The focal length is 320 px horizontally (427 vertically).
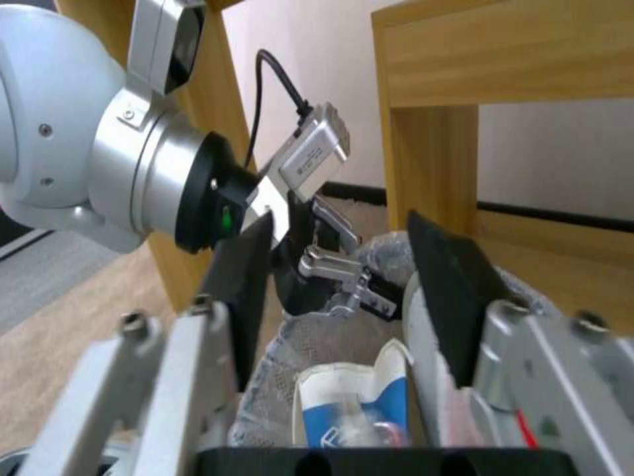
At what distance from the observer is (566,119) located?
2.274ft

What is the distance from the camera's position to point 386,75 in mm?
401

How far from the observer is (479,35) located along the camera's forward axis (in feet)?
1.060

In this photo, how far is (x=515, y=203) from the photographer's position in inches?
32.30

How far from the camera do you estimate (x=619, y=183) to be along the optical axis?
68.0 cm

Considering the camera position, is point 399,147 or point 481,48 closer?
point 481,48

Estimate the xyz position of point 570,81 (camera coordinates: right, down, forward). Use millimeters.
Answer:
(227, -107, 292)

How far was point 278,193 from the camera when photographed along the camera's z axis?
200 mm

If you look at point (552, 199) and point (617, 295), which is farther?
point (552, 199)

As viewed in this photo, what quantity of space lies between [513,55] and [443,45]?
0.228 ft

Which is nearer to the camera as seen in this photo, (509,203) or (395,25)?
(395,25)

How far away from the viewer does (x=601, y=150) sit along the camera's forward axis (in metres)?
0.677

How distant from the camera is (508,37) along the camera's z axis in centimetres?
30.8

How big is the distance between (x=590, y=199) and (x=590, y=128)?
124 millimetres

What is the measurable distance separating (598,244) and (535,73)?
44.4 centimetres

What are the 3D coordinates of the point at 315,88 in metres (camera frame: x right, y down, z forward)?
(-0.018, -0.368, 1.060)

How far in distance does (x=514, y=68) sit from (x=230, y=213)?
0.292 metres
